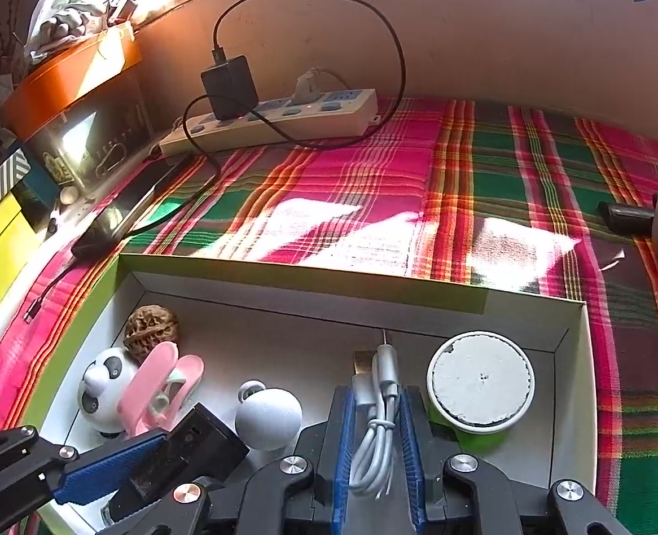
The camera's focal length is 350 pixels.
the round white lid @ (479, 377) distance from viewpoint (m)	0.09
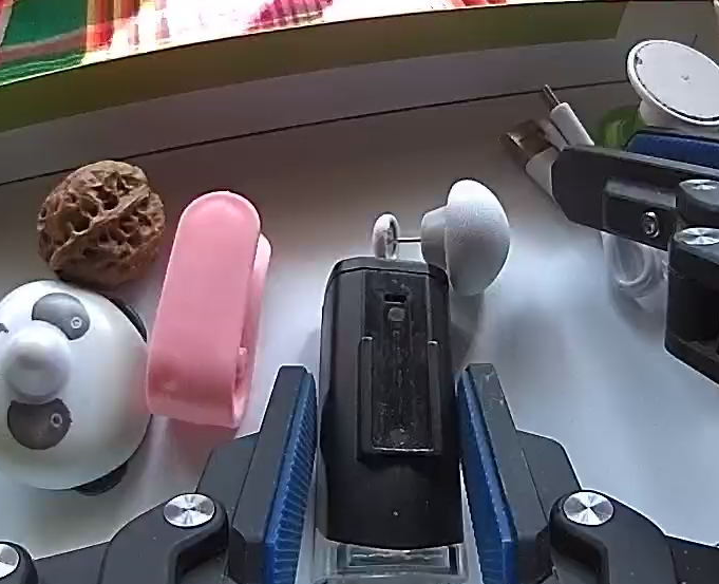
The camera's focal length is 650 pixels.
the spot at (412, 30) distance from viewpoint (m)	0.16
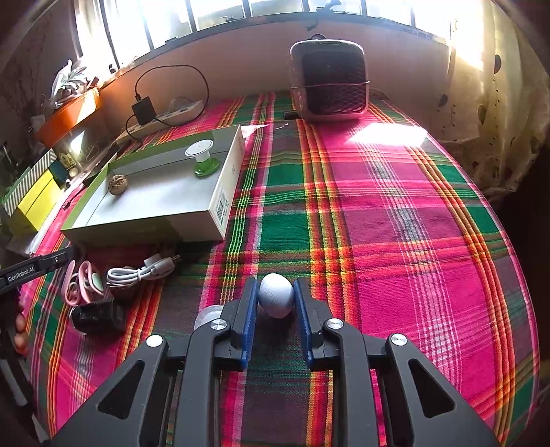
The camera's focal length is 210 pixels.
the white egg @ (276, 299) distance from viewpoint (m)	0.11
